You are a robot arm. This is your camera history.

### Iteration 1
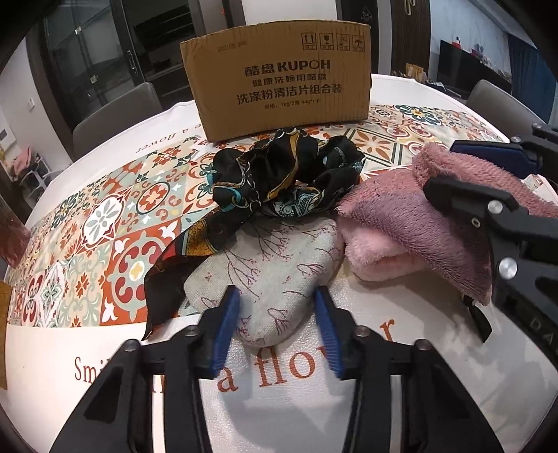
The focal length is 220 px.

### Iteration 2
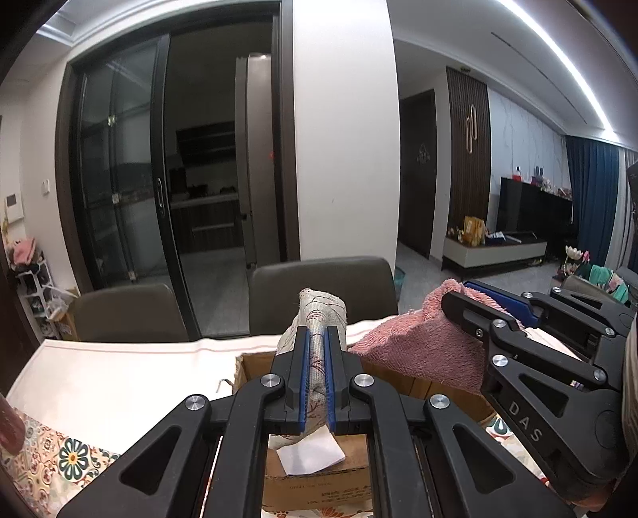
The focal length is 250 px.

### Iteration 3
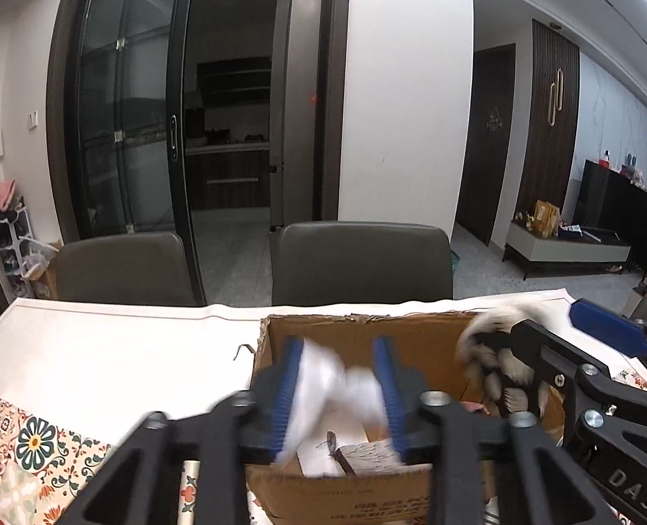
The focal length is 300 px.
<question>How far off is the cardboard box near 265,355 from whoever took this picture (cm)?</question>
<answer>about 23 cm</answer>
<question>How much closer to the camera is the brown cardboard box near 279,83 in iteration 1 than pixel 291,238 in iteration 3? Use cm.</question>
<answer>36 cm</answer>
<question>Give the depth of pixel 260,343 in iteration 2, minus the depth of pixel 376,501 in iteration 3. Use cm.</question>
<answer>34 cm</answer>
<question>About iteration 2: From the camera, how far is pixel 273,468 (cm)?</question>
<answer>about 23 cm</answer>
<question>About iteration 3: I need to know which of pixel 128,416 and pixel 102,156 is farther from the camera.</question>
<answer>pixel 102,156</answer>
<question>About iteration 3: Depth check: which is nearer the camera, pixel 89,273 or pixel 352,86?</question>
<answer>pixel 89,273</answer>
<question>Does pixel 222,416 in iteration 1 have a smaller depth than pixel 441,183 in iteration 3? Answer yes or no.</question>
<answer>yes</answer>
